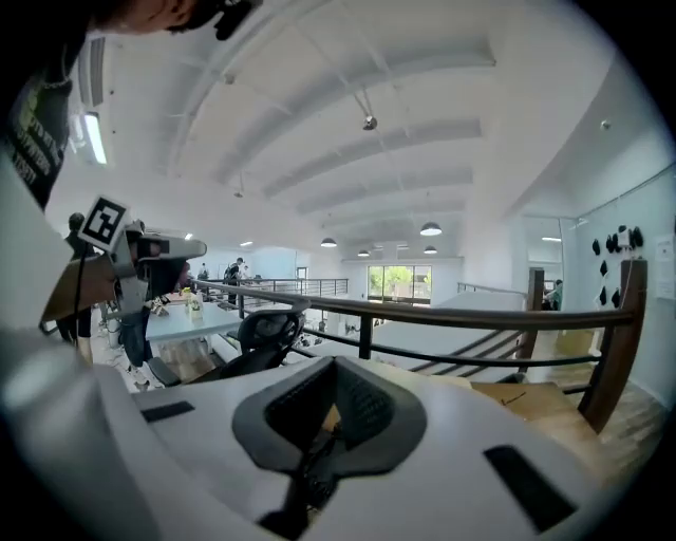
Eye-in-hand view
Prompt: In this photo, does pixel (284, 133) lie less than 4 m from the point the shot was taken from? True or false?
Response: True.

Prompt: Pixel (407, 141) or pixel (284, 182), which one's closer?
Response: Pixel (407, 141).

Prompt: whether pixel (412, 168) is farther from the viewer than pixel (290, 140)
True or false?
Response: True.

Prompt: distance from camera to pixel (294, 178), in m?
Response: 3.58 m.

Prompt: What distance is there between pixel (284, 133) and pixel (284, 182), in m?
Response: 1.70 m.

